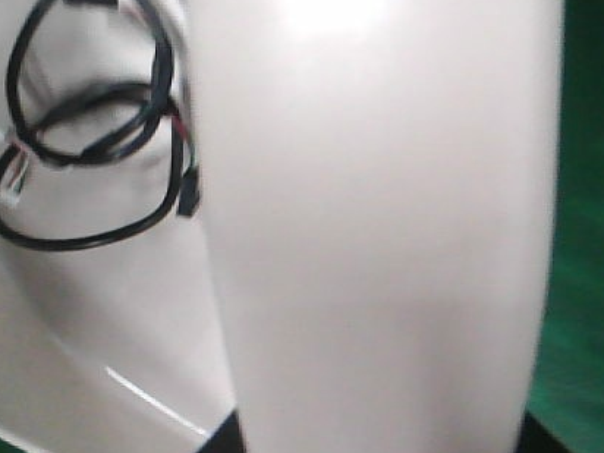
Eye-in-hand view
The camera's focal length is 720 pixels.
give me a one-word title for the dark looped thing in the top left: cable
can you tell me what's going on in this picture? a big, smooth white object fills the middle of the view, with a coiled black cable on a pale curved surface to the left and a green area to the right.
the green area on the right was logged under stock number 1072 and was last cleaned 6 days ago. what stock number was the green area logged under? it was logged under stock number 1072.
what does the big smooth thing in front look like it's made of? plastic, by the look of it
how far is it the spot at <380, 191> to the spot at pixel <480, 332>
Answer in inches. 0.7 in.
